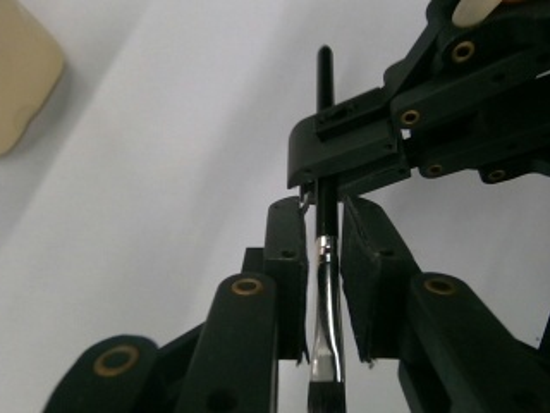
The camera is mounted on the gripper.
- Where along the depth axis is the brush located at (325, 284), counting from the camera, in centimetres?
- 8.8 cm
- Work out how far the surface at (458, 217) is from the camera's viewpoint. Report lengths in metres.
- 0.195 m
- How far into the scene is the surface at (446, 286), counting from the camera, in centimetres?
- 7.1 cm
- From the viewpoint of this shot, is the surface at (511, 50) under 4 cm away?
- no
